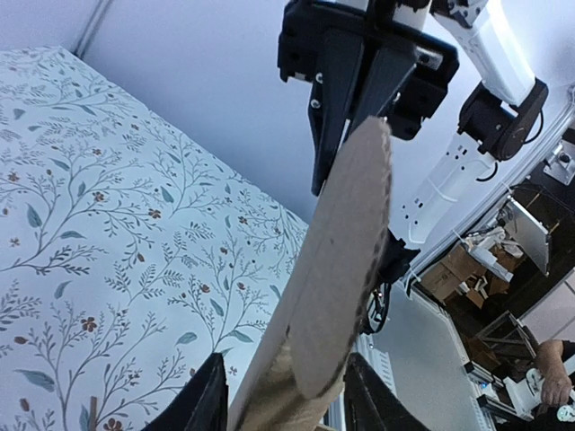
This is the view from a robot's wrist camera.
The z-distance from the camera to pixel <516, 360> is 2315 mm.
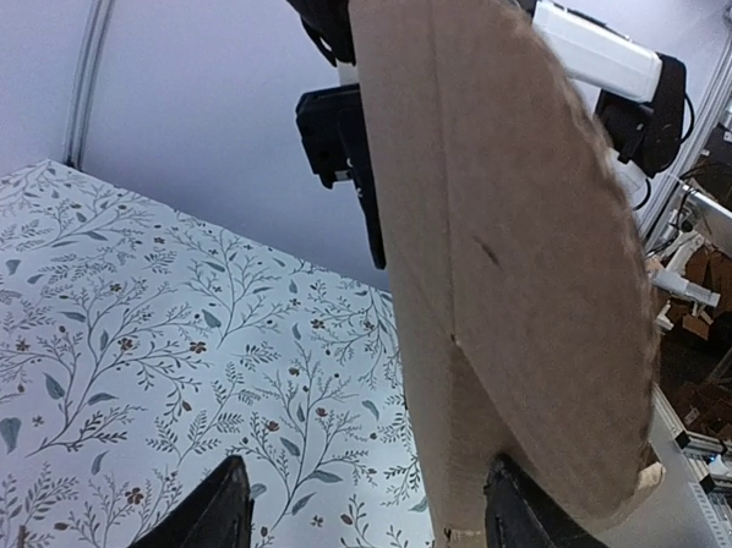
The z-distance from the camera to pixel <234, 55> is 565 mm.
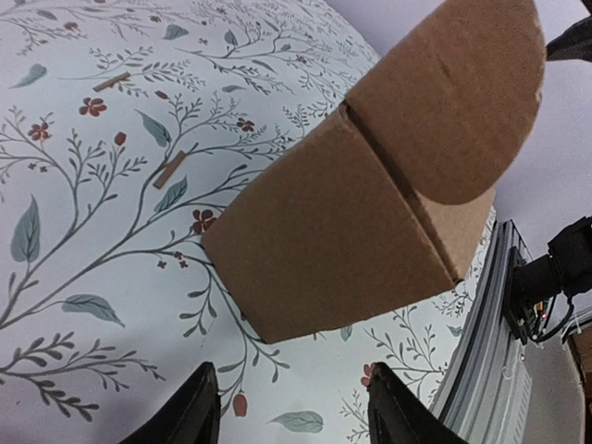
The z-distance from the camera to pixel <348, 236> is 91 mm.
